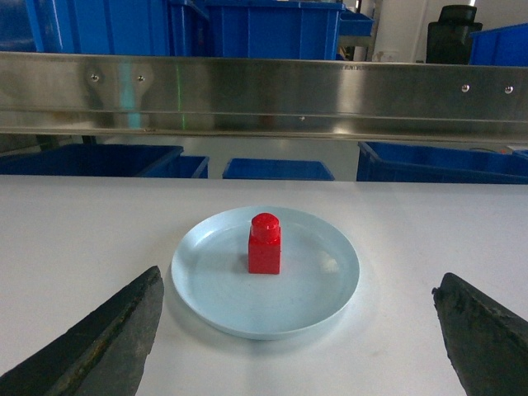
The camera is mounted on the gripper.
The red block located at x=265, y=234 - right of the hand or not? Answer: No
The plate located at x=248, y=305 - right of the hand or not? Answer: No
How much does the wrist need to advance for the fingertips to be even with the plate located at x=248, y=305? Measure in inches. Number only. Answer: 5.4
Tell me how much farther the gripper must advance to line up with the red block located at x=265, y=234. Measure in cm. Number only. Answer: 18.1
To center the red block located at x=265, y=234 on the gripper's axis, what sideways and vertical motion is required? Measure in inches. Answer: 0.6 to the left, then 4.4 down
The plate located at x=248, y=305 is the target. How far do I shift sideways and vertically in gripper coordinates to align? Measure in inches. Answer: 1.2 to the left, then 6.3 down
